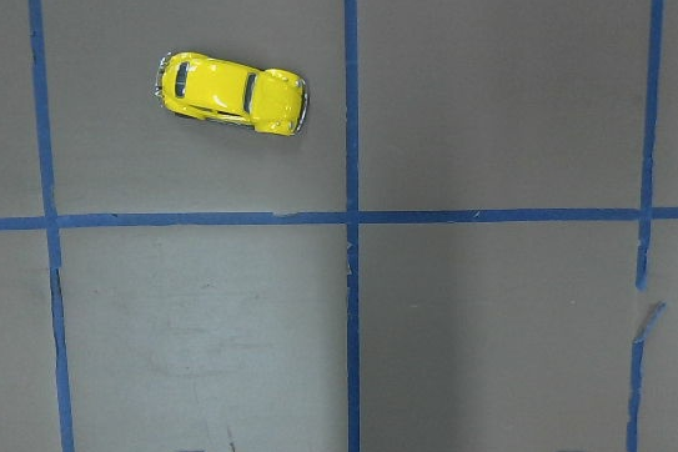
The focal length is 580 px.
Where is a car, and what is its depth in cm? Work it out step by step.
Position in the image: (200, 88)
Opposite edges: (156, 78), (306, 107)
Apparent size = sqrt((306 - 156)**2 + (107 - 78)**2) = 153 px
Physical size ~ 12.0 cm
Depth = focal length * physical size / apparent size = 580 * 12.0 / 153 = 45.5 cm
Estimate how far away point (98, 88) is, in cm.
45.3
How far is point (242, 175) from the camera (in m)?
0.465
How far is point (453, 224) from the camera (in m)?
0.473
